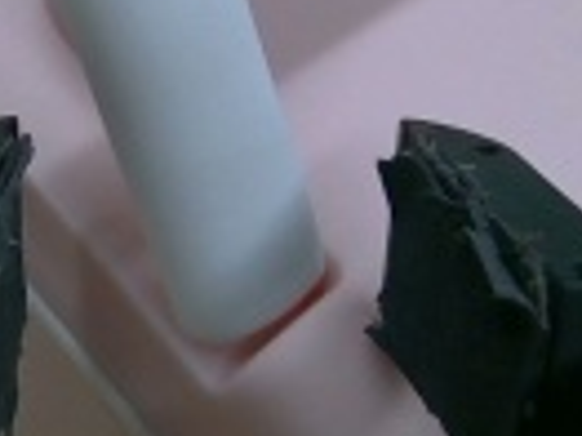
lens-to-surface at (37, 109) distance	128 millimeters
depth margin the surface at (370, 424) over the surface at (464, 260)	20 millimeters
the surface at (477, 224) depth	88 millimeters
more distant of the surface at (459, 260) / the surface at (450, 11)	the surface at (450, 11)
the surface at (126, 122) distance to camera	92 millimeters
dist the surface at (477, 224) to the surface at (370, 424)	30 millimeters
